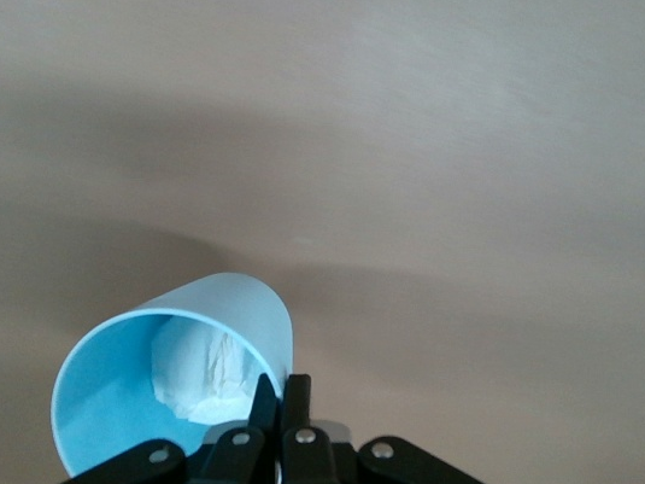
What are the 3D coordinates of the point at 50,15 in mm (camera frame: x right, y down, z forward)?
(-143, -119, 236)

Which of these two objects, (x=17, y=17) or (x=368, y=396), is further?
(x=368, y=396)

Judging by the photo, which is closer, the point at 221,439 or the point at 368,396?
the point at 221,439

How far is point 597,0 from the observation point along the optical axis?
240 millimetres

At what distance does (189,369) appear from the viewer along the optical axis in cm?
21.4

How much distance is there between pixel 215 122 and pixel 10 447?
10.27 inches

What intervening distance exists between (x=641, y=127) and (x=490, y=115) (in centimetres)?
8.7

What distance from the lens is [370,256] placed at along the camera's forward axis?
0.279m

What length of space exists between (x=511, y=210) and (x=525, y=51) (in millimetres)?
88

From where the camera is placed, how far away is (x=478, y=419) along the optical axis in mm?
315

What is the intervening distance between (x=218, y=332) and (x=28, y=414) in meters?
0.182

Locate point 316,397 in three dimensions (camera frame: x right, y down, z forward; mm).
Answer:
(-4, 101, 307)

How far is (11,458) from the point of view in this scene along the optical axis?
316 mm

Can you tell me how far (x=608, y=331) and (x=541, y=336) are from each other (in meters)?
0.042

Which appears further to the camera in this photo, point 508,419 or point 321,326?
point 508,419

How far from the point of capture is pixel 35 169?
260 mm

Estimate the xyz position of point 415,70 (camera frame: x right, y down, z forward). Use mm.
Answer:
(50, -92, 249)

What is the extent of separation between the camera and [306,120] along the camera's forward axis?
0.255 m

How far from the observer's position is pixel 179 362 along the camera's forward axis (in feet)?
0.701

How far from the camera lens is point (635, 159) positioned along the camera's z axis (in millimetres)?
266

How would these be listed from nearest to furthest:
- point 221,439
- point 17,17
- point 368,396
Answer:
point 221,439, point 17,17, point 368,396

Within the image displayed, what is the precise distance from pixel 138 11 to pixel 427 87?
0.158 meters

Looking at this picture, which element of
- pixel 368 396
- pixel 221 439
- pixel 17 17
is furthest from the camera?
pixel 368 396
